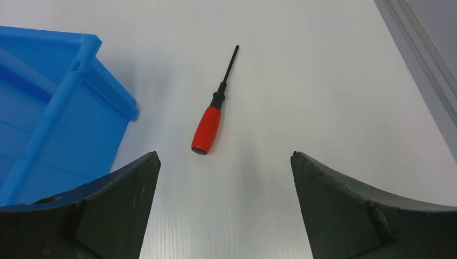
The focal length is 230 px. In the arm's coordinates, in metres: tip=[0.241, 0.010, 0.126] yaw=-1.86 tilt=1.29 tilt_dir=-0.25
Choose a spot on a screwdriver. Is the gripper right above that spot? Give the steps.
Screwdriver: at (209, 125)
Where the gripper would land: (240, 187)
Error right in the image ~ -0.034 m
Error up in the image ~ 0.068 m
Image right, in the arm's axes = (cos(yaw), sin(yaw)) = (cos(-1.86), sin(-1.86)) = (-0.285, -0.958)
Image up, in the arm's axes = (-sin(yaw), cos(yaw)) = (0.958, -0.285)
Move = error right * image right + error up * image up = -0.034 * (-0.285, -0.958) + 0.068 * (0.958, -0.285) = (0.075, 0.013) m
Goal = tip + move = (0.241, 0.010) + (0.075, 0.013) = (0.316, 0.023) m
Distance to move = sqrt(0.075**2 + 0.013**2) = 0.076 m
Lined up (within 0.02 m)? 0.076 >= 0.02, so no
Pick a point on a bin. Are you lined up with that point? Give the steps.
Bin: at (49, 113)
Where the gripper would land: (240, 187)
Error right in the image ~ -0.146 m
Error up in the image ~ 0.042 m
Image right, in the arm's axes = (cos(yaw), sin(yaw)) = (cos(-1.86), sin(-1.86)) = (-0.285, -0.958)
Image up, in the arm's axes = (-sin(yaw), cos(yaw)) = (0.958, -0.285)
Move = error right * image right + error up * image up = -0.146 * (-0.285, -0.958) + 0.042 * (0.958, -0.285) = (0.082, 0.128) m
Goal = tip + move = (0.241, 0.010) + (0.082, 0.128) = (0.323, 0.138) m
Distance to move = sqrt(0.082**2 + 0.128**2) = 0.152 m
Lined up (within 0.02 m)? 0.152 >= 0.02, so no
